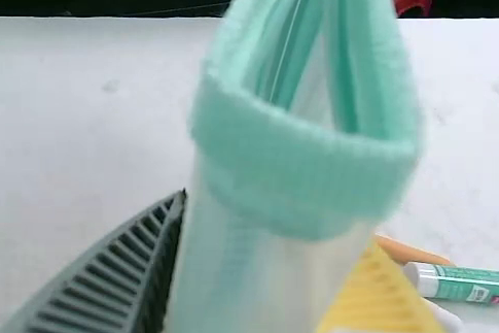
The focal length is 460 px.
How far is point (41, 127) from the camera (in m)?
0.366
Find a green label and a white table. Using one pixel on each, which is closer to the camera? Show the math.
Green label: pixel (471, 285), depth ≈ 29.0 cm
White table: pixel (14, 128), depth ≈ 36.2 cm
Comparison: 29.0 < 36.2
Answer: green label
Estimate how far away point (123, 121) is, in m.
0.384
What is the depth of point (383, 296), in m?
0.090
